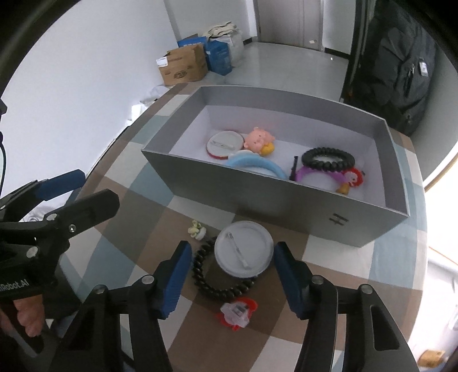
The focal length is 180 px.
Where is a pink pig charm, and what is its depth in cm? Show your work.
Position in the image: (259, 138)
Edge pixels: (247, 135), (274, 148)
Span in pixels = sqrt((274 - 247)**2 + (148 - 135)**2) = 30 px
True span ~ 2.8 cm
Distance from the camera = focal length * true span / span in pixels = 180 * 2.8 / 30 = 16.8 cm
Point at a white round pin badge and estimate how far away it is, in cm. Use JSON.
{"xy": [243, 248], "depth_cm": 12.0}
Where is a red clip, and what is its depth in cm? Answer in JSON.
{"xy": [237, 312], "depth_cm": 9.9}
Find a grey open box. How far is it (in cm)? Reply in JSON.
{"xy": [320, 206], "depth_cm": 9.0}
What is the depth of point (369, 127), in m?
0.12
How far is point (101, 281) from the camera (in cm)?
12.8
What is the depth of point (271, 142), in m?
0.17
